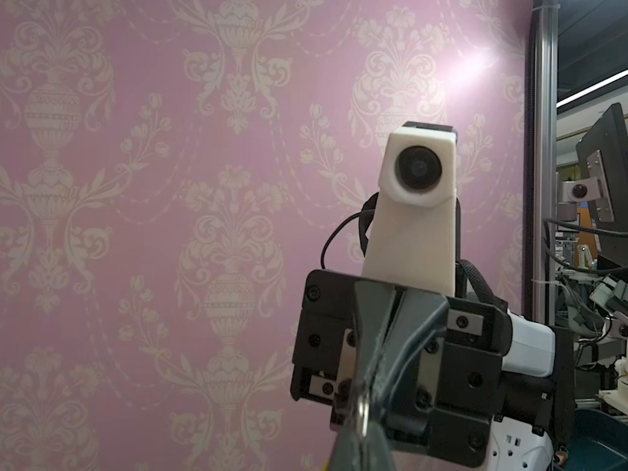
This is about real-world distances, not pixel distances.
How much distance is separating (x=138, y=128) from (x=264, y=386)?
1.455 feet

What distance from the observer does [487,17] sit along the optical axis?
2.257 ft

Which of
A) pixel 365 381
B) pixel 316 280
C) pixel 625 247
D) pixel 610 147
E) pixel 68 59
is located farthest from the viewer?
pixel 68 59

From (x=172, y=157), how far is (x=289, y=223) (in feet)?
0.700

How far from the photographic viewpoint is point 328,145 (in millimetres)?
694

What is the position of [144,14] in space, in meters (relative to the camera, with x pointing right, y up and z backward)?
(-0.271, 0.337, -0.683)

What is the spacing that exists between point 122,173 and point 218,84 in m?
0.204

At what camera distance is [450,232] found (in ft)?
0.655

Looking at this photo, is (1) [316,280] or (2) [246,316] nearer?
(1) [316,280]

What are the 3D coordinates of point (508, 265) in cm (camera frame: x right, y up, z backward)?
(35.5, -5.1, -70.5)

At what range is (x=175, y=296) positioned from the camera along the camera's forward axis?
2.289 feet

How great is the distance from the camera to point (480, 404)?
0.607ft

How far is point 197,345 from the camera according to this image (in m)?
0.700

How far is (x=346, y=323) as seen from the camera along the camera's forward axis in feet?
0.674

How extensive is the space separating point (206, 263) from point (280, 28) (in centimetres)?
38.9

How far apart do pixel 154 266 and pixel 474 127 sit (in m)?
0.588

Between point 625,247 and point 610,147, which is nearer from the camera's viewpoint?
point 625,247

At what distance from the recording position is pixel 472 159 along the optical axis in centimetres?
69.7

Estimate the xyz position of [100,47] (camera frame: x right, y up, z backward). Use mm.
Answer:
(-336, 283, -684)

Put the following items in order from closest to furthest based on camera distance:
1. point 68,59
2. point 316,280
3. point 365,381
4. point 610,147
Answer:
point 365,381 < point 316,280 < point 610,147 < point 68,59

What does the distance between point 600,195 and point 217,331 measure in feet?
2.213

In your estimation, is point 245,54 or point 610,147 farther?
point 245,54

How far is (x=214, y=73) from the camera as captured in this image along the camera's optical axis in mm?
688
